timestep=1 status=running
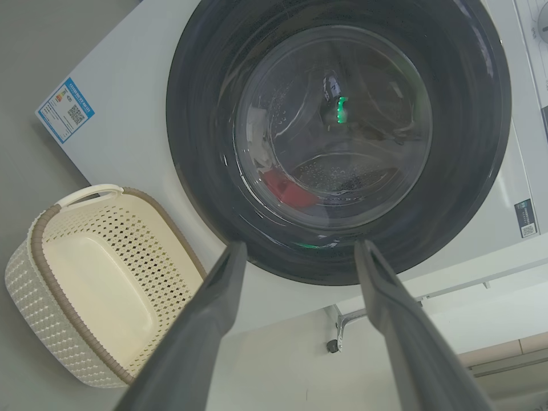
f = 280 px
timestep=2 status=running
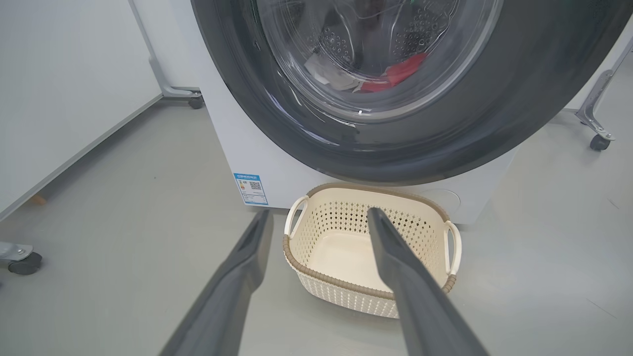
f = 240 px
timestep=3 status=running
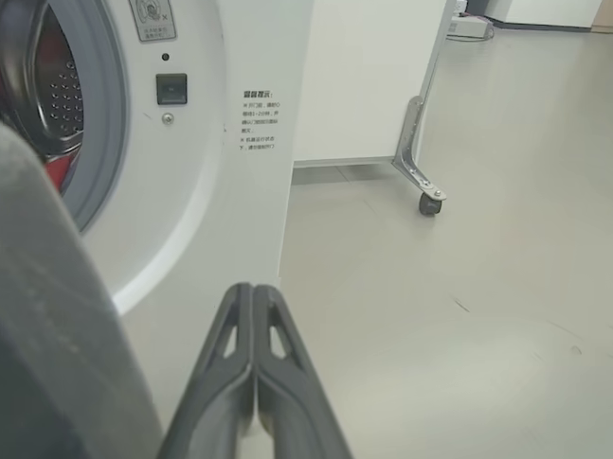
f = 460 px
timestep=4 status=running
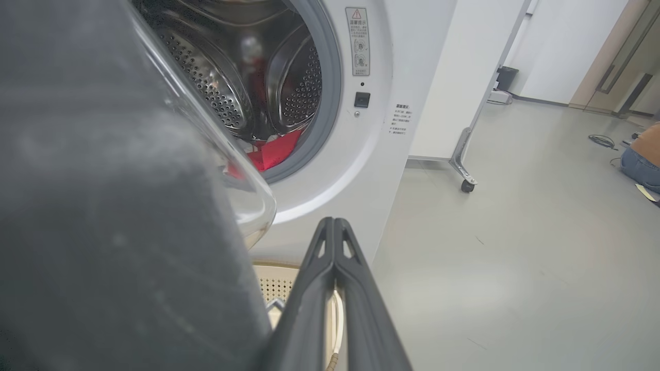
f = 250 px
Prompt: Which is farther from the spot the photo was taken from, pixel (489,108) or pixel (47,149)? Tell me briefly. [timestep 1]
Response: Probably pixel (47,149).

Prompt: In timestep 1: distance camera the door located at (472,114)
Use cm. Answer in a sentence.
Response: The camera is 34.5 centimeters from the door located at (472,114).

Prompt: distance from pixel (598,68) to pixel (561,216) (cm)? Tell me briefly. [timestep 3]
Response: Straight line: 181.7 centimeters.

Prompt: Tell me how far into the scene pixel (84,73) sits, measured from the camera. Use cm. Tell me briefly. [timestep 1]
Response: Somewhere near 45.1 centimeters.

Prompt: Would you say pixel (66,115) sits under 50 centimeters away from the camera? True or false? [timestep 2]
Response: False

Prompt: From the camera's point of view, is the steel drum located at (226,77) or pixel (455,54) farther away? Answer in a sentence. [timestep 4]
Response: The more distant is pixel (455,54).

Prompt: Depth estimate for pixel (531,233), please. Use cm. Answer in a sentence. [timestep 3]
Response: The depth is 114.5 centimeters.

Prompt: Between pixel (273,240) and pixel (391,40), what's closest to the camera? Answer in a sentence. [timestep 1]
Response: Pretty sure it's pixel (391,40).

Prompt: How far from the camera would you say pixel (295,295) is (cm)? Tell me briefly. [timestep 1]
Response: 54.5 centimeters.

